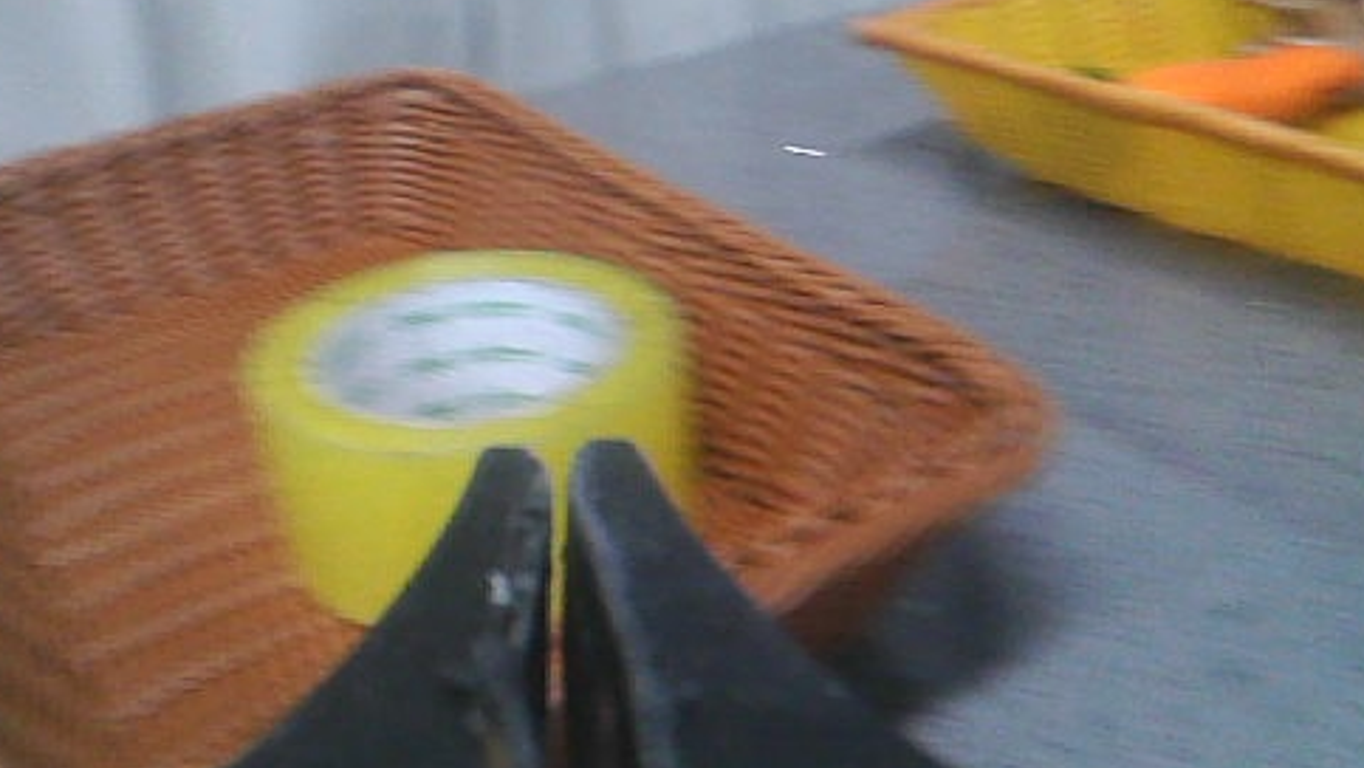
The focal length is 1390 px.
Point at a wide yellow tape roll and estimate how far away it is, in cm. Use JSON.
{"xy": [422, 362], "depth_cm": 37.8}
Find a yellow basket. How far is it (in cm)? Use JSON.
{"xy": [1345, 193], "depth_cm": 42.4}
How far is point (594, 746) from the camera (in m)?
0.09
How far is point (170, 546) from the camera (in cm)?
37.4
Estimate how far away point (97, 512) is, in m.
0.39
